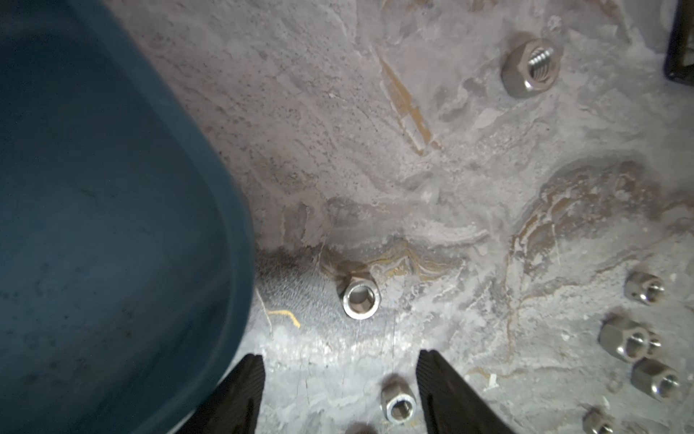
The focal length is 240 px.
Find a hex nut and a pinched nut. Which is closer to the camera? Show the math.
Hex nut: pixel (531, 67), depth ≈ 13.0 cm
Pinched nut: pixel (622, 338), depth ≈ 15.9 cm
Compare the depths: 13.0 < 15.9
Closer: hex nut
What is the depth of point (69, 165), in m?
0.106
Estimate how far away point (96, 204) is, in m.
0.109
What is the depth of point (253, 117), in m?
0.119
